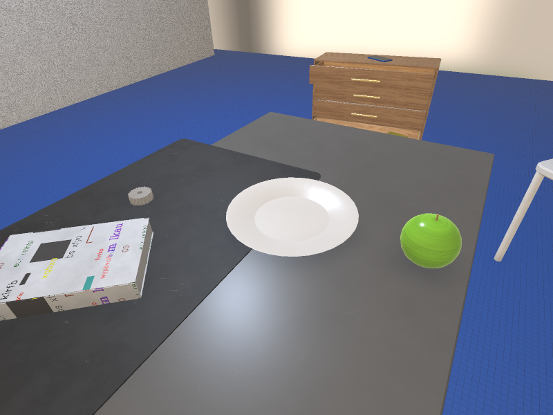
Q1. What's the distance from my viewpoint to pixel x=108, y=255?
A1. Close to 489 mm.

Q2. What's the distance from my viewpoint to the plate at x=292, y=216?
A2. Close to 600 mm.

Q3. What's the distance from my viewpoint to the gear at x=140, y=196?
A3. Close to 649 mm.

